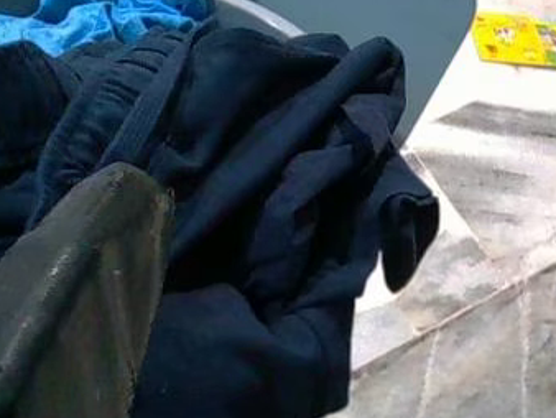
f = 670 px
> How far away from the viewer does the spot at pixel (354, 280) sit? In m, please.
Around 0.307 m.
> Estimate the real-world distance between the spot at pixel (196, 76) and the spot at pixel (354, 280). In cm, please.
About 11.8 cm, straight-line.
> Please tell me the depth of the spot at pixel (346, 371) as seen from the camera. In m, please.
It's about 0.315 m away.
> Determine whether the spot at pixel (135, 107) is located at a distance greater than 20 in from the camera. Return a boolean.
false
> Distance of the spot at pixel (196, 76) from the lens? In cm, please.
The camera is 30.2 cm from the spot at pixel (196, 76).
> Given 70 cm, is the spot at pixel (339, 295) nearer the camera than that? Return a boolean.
true
